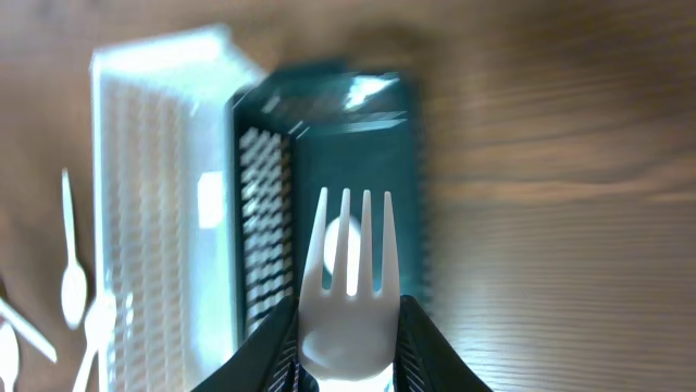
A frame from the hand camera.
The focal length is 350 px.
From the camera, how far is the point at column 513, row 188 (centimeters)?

26.2 centimetres

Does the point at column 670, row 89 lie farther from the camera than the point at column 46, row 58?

no

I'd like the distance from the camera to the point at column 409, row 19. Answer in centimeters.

28.5 centimetres

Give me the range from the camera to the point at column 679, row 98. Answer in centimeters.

23.1 centimetres

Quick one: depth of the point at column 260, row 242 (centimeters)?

25.9 centimetres

